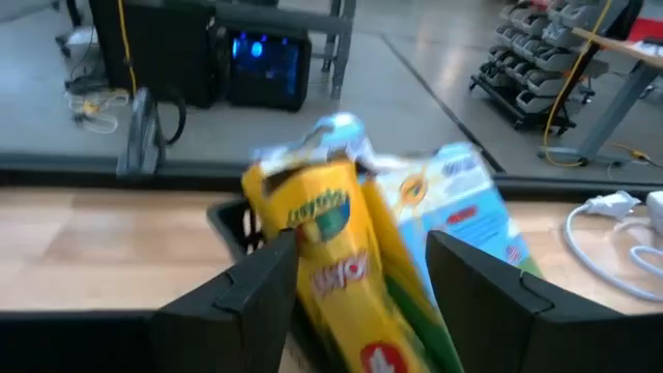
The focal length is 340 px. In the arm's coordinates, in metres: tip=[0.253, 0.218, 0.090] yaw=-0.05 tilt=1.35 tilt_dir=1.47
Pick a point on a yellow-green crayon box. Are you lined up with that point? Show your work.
Yellow-green crayon box: at (337, 270)
Where the gripper would land if lowered vertically: (365, 247)
Error right in the picture ~ -0.009 m
Error up in the picture ~ -0.008 m
Picture right, in the arm's axes = (cos(yaw), sin(yaw)) = (cos(-0.05), sin(-0.05)) = (0.999, -0.050)
Picture up, in the arm's axes = (-sin(yaw), cos(yaw)) = (0.050, 0.999)
Move = error right * picture right + error up * picture up = -0.009 * (0.999, -0.050) + (-0.008) * (0.050, 0.999) = (-0.009, -0.008) m
Goal = tip + move = (0.253, 0.218) + (-0.009, -0.008) = (0.244, 0.210) m
Distance to move = sqrt((-0.009)**2 + (-0.008)**2) = 0.012 m
Lined up (within 0.02 m)? 0.012 < 0.02, so yes
